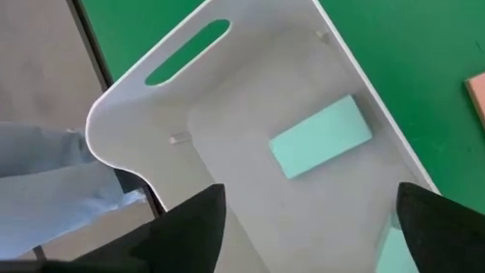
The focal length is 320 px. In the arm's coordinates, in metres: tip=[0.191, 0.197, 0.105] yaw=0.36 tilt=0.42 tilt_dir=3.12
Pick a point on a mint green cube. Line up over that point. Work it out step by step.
Mint green cube: at (333, 131)
Spot straight below the gripper: (350, 148)
Gap right in the picture ≈ -0.010 m
Gap up in the picture ≈ 0.010 m
Picture right, in the arm's axes = (cos(yaw), sin(yaw)) = (cos(0.36), sin(0.36)) = (0.936, 0.352)
Picture up, in the arm's axes = (-sin(yaw), cos(yaw)) = (-0.352, 0.936)
Move = gap right × picture right + gap up × picture up = -0.010 × (0.936, 0.352) + 0.010 × (-0.352, 0.936) = (-0.013, 0.006) m
Target = tip + move = (0.191, 0.197) + (-0.013, 0.006) = (0.178, 0.203) m
Distance to move = √((-0.013)² + 0.006²) = 0.014 m
Lined up before the move (within 0.02 m)? 0.014 < 0.02, so yes
